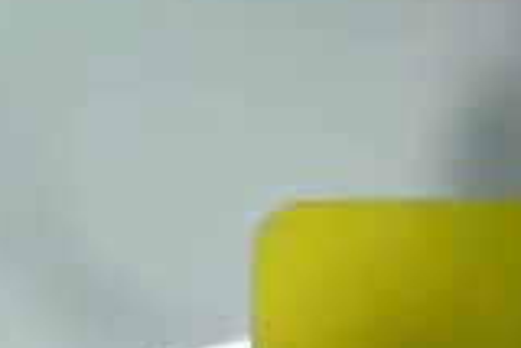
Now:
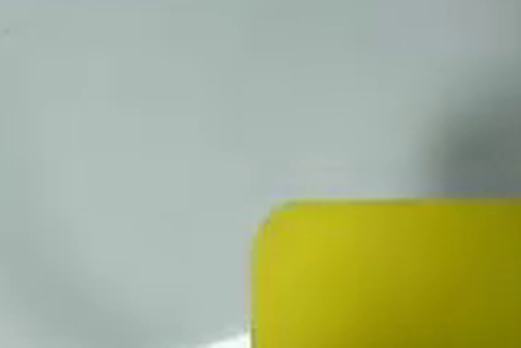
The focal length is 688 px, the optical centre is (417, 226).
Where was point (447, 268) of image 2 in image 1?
moved
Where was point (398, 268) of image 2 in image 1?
moved
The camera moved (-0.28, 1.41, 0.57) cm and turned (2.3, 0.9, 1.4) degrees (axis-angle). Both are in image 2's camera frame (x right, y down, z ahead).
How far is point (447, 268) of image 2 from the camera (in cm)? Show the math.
In image 1: it moved, so can't triangulate
Estimated depth ≈ 9.3 cm
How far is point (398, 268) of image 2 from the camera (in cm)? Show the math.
In image 1: it moved, so can't triangulate
Estimated depth ≈ 9.2 cm
